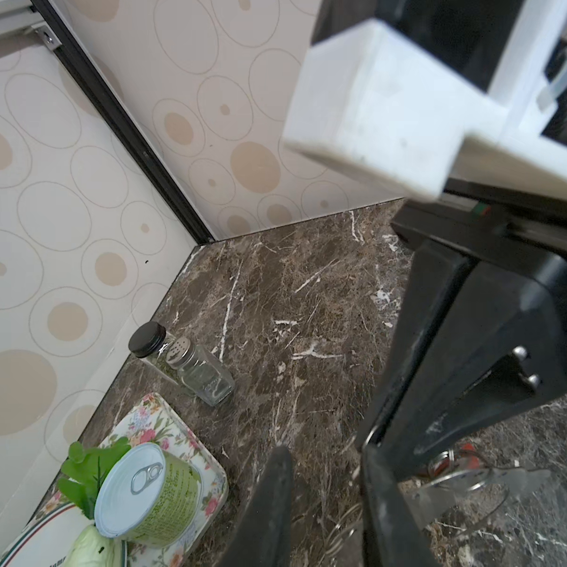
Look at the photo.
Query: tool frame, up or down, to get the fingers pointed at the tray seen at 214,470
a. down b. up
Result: a. down
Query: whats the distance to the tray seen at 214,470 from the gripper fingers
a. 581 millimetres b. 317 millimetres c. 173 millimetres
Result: b. 317 millimetres
